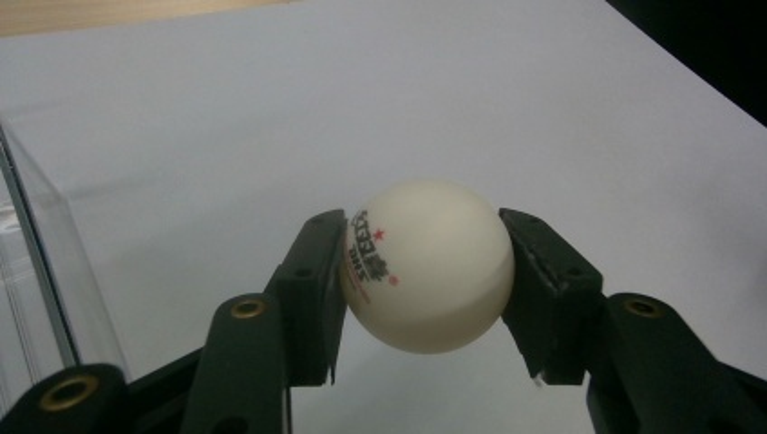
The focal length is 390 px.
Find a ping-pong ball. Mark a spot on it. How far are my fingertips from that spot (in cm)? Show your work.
Where the fingertips would meet: pixel (417, 243), depth ≈ 11.4 cm
Ping-pong ball: pixel (427, 266), depth ≈ 6.8 cm
Forward = object depth − fingertip depth = 6.8 − 11.4 = -4.6 cm
Right of the fingertips ≈ -0.2 cm
Down from the fingertips ≈ 0.1 cm
Distance = √(forward² + right² + down²) = √((-4.6)² + (-0.2)² + 0.1²) = 4.6 cm
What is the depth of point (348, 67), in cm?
29.5
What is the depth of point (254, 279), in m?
0.195
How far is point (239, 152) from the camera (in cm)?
23.0
